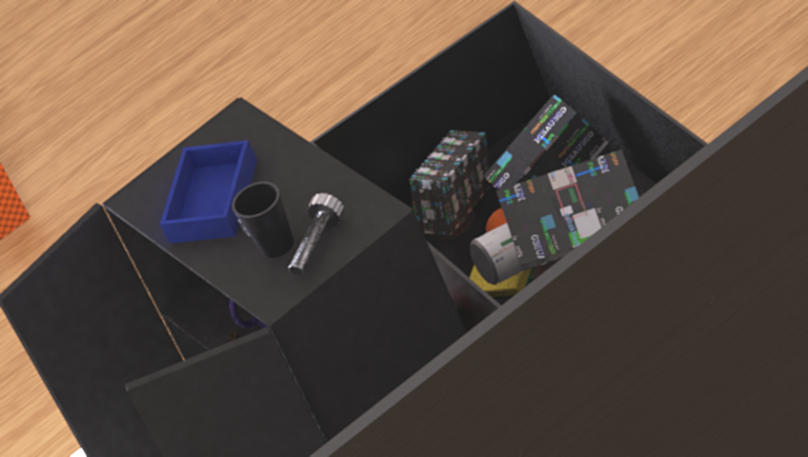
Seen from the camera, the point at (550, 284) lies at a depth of 13.7 ft.
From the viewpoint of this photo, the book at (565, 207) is 16.0 ft away.
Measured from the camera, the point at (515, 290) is 16.2 ft away.
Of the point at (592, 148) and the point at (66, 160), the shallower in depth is the point at (592, 148).
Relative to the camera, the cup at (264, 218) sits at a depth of 14.8 ft.
